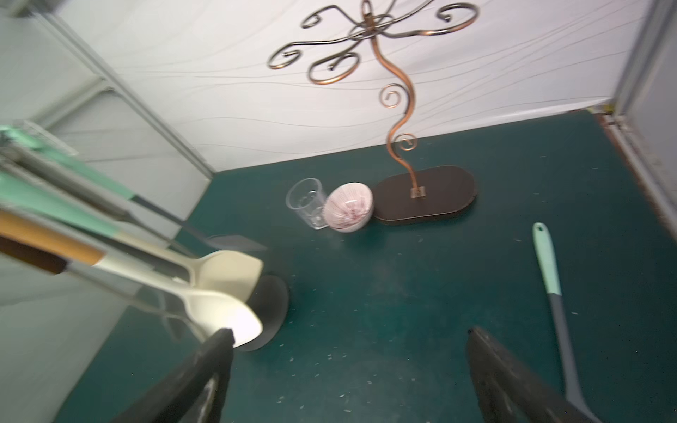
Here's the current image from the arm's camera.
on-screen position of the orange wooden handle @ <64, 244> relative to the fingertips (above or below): above
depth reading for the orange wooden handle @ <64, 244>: 245 millimeters
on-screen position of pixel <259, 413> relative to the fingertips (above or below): below
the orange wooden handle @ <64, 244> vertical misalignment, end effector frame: down: 54 millimeters
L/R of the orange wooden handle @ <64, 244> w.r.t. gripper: left
